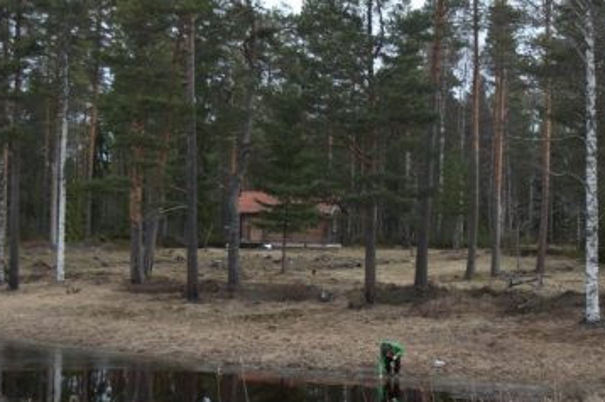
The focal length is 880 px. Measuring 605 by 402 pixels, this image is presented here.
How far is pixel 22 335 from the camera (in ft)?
79.6

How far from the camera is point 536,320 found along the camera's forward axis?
21.8 meters

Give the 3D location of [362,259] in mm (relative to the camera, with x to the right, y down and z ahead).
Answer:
(3150, 3036, 46589)

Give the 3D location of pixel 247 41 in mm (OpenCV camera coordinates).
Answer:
(-1829, -5328, 29214)

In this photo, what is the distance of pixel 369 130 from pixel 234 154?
754cm

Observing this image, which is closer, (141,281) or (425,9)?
(425,9)

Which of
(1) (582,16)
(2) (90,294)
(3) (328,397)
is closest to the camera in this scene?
(3) (328,397)

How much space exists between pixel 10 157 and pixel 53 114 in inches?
116

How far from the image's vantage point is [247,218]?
60007 mm

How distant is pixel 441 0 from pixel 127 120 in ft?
34.6

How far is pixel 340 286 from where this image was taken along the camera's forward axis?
3173cm

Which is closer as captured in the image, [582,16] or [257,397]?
[257,397]

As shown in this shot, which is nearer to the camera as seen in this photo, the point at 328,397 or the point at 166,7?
the point at 328,397

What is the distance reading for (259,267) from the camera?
42110 mm

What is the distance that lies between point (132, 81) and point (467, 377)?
1511cm

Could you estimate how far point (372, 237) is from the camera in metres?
26.1

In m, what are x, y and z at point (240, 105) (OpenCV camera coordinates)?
(-2.15, -3.34, 30.66)

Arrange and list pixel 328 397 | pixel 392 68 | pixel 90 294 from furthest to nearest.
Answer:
pixel 90 294, pixel 392 68, pixel 328 397

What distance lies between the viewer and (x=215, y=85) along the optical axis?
106ft

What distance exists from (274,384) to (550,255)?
1300 inches

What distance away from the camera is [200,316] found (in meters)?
24.9

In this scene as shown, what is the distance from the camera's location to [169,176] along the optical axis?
32.0m

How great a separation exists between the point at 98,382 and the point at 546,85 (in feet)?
56.0
